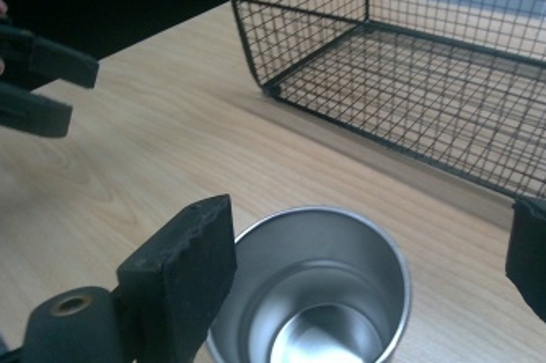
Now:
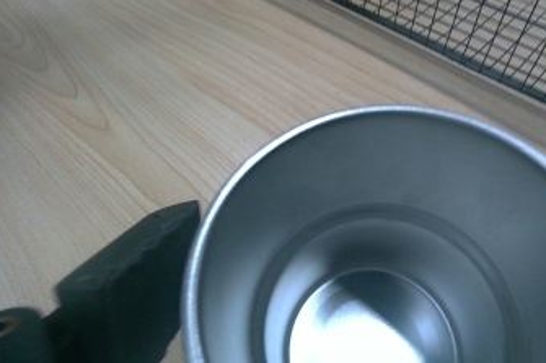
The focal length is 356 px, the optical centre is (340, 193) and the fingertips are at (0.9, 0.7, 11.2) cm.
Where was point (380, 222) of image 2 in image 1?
[320, 270]
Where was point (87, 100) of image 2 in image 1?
[119, 202]
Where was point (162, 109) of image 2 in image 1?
[174, 204]
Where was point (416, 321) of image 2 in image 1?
[354, 336]
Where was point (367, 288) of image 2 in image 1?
[320, 318]
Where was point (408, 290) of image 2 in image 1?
[347, 314]
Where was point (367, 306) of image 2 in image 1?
[321, 329]
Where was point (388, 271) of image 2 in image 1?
[333, 303]
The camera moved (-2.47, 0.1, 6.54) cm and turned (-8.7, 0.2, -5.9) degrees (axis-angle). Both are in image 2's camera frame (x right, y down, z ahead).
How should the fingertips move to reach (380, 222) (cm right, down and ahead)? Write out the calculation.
Match in image 1: (320, 270)
Lens distortion: small
Without the rotation = (320, 270) rotated by (8.7, -0.2, 5.9) degrees = (314, 212)
Shift in x = 314 - 380 = -66 px
Pixels from centre = 314 - 340 = -26 px
Depth = (focal length * move right - pixels from centre * move ahead) / shift = (356 * (-2.47) - (-26) * 6.54) / (-66) = (-879.32 - (-170.04)) / (-66) = -709.28 / (-66) = 10.7 cm
Right of the camera = (x - centre x) * depth / focal length = (380 - 340) * 10.7 / 356 = 1.2 cm
Down from the camera = (y - centre y) * depth / focal length = (222 - 193) * 10.7 / 356 = 0.9 cm
Offset = (right, down, depth) - fingertips = (1.2, 0.9, 10.7) - (0.9, 0.7, 11.2) = (0.3, 0.2, -0.5) cm
Between the fingers? yes
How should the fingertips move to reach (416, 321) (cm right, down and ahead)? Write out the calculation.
Match in image 1: (354, 336)
Lens distortion: small
Without the rotation = (354, 336) rotated by (8.7, -0.2, 5.9) degrees = (341, 277)
Shift in x = 341 - 416 = -75 px
Pixels from centre = 341 - 340 = 1 px
Depth = (focal length * move right - pixels from centre * move ahead) / shift = (356 * (-2.47) - 1 * 6.54) / (-75) = (-879.32 - 6.54) / (-75) = -885.86 / (-75) = 11.8 cm
Right of the camera = (x - centre x) * depth / focal length = (416 - 340) * 11.8 / 356 = 2.5 cm
Down from the camera = (y - centre y) * depth / focal length = (321 - 193) * 11.8 / 356 = 4.2 cm
Offset = (right, down, depth) - fingertips = (2.5, 4.2, 11.8) - (0.9, 0.7, 11.2) = (1.6, 3.5, 0.6) cm
Between the fingers? no
